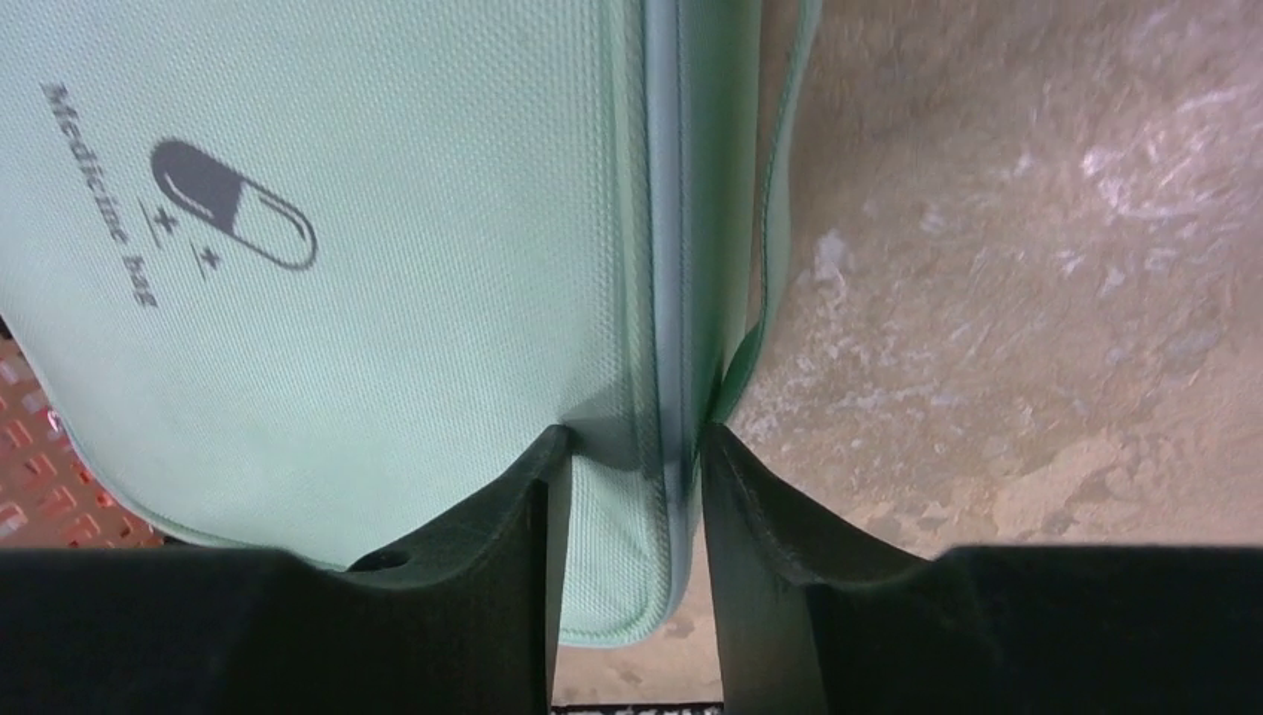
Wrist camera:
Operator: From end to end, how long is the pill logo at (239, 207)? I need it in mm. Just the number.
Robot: 41
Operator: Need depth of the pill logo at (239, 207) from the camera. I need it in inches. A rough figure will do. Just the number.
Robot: 6
